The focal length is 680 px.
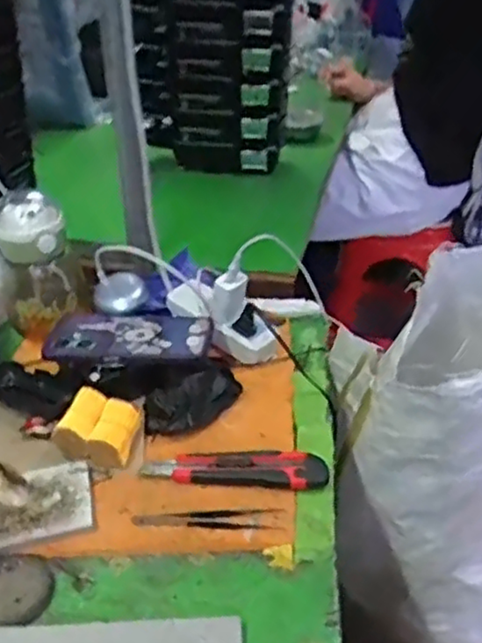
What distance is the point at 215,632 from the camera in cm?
46.9

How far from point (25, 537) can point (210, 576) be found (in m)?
0.16

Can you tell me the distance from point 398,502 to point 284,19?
891 millimetres

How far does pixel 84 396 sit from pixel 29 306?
184mm

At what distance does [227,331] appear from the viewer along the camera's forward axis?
757 mm

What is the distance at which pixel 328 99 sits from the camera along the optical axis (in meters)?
1.96

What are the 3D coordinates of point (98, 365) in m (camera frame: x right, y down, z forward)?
(-0.144, 0.047, 0.695)

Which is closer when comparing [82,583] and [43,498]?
[82,583]

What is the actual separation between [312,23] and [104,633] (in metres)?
2.32

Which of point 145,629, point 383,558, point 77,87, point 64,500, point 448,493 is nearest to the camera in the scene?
point 145,629

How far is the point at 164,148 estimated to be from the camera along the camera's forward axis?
1387 millimetres

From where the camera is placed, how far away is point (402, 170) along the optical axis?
1.60 m

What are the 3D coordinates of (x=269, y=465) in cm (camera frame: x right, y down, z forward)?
(2.6, 13.2, 60.6)

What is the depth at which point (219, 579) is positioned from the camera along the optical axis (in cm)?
52.3

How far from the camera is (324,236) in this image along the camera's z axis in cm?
181.2

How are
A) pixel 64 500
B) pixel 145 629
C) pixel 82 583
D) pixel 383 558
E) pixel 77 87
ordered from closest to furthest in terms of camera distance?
pixel 145 629 → pixel 82 583 → pixel 64 500 → pixel 383 558 → pixel 77 87

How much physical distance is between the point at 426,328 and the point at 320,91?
1.20 metres

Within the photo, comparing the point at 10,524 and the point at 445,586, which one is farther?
the point at 445,586

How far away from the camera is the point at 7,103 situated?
1.10 m

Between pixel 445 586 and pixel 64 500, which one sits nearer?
pixel 64 500

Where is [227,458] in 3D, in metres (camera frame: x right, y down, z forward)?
(-0.012, 0.126, 0.610)

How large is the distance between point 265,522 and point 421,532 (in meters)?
0.22

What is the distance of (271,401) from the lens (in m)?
0.70
